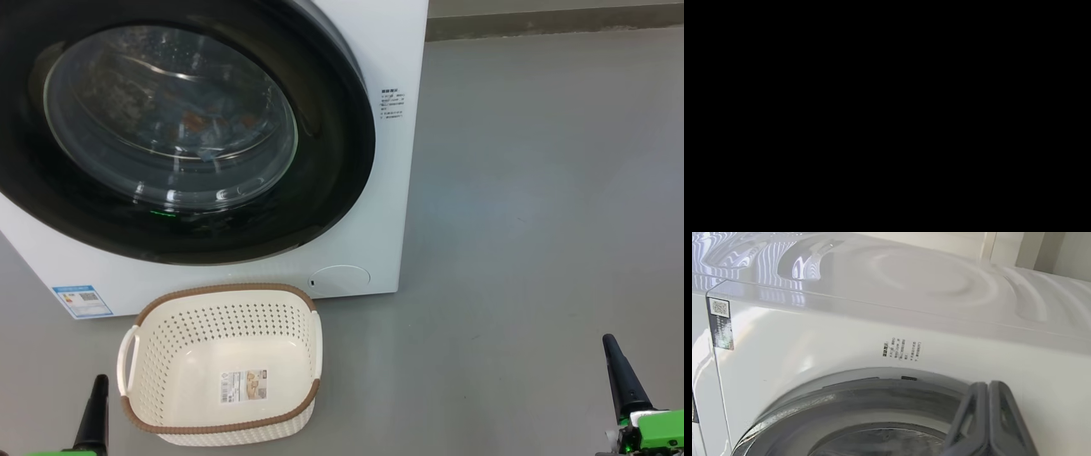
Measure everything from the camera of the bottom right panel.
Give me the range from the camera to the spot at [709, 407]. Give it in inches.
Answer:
18.3
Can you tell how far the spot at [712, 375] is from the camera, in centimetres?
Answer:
44.4
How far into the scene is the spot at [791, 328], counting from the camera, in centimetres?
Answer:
40.3
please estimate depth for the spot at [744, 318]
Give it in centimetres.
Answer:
40.6
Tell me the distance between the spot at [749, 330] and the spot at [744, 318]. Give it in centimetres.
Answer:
1.3
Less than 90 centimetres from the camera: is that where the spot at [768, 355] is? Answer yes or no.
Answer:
Yes.
